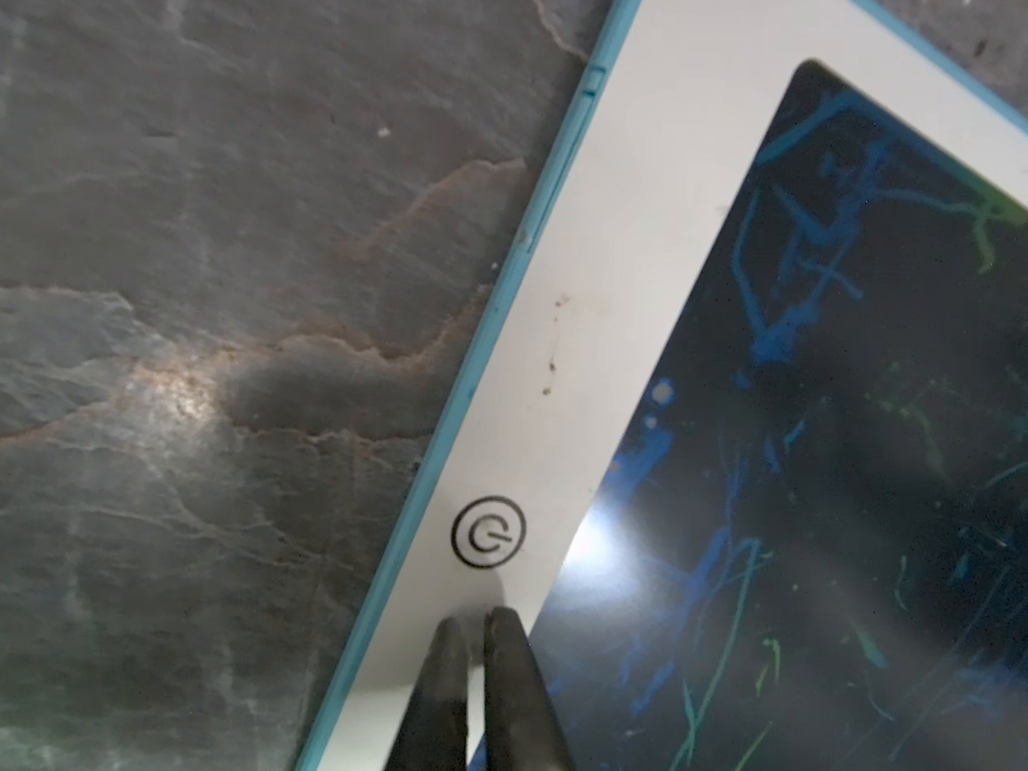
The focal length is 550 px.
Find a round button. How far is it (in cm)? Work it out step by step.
Location: (491, 523)
Endpoints: (452, 532), (525, 532)
Size in pixels = 525 − 452 = 73 px
Actual size ≈ 1.3 cm
Distance = focal length × actual size ÷ size in pixels = 550 × 1.3 ÷ 73 = 9.8 cm
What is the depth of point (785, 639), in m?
0.111
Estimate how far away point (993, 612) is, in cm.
12.0
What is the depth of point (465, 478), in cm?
9.0
